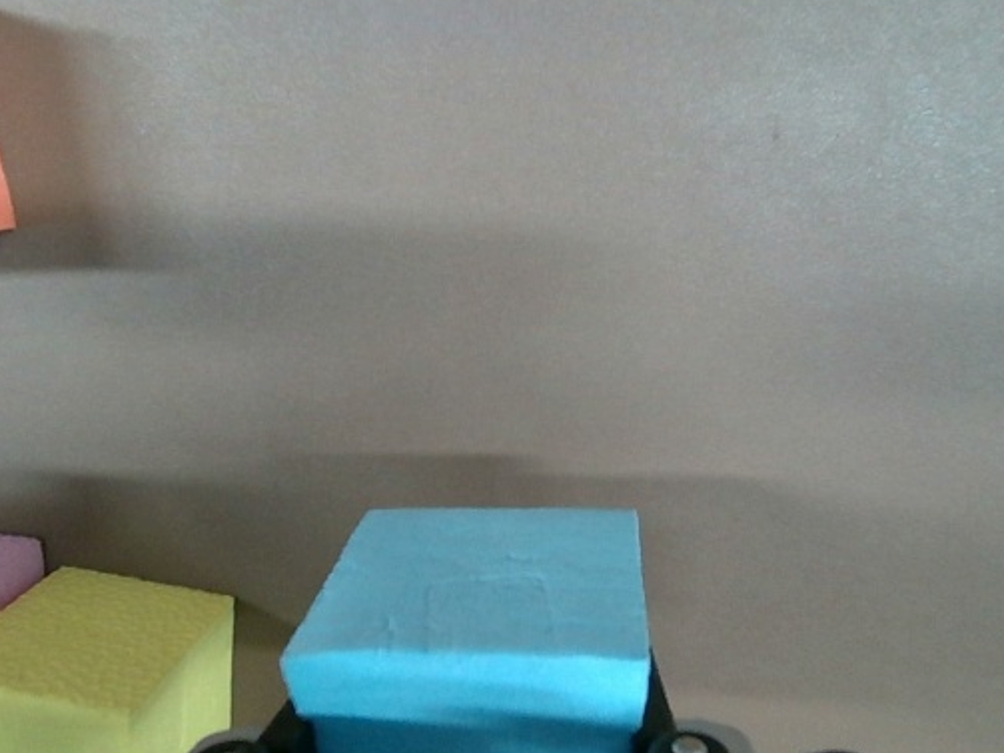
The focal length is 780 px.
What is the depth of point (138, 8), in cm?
20.5
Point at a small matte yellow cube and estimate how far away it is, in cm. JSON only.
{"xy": [104, 668], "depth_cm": 20.6}
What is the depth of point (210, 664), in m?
0.237
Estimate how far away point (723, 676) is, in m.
0.240
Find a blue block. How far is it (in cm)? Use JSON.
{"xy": [464, 660], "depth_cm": 11.8}
